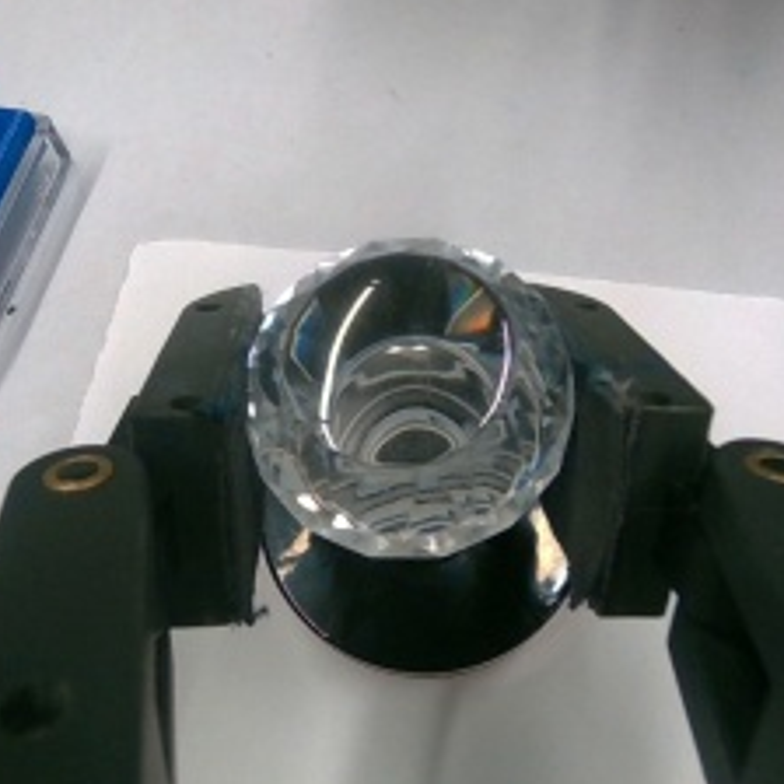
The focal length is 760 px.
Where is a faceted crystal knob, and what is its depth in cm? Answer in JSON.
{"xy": [393, 313], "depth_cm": 10.2}
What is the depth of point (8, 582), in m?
0.062
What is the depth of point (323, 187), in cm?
16.3
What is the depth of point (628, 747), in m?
0.119
